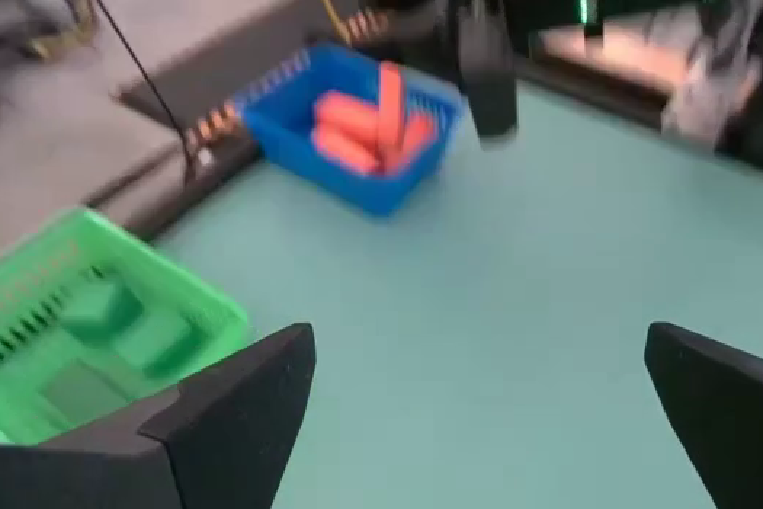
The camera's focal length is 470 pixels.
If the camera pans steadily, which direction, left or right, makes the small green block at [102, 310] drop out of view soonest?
right
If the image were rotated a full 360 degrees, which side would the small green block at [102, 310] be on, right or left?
left
